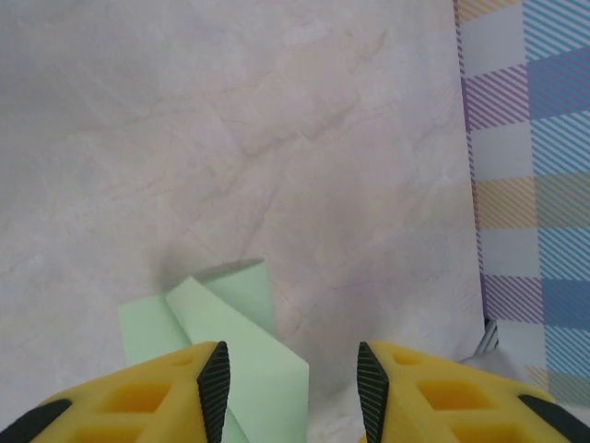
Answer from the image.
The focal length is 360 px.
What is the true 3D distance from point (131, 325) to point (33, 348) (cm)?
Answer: My estimate is 3.9 cm.
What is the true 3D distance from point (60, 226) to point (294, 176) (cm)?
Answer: My estimate is 15.1 cm.
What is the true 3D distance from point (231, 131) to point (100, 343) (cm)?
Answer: My estimate is 13.2 cm.
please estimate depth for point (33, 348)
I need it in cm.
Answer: That's 14.1 cm.
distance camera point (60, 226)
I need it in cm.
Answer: About 14.8 cm.
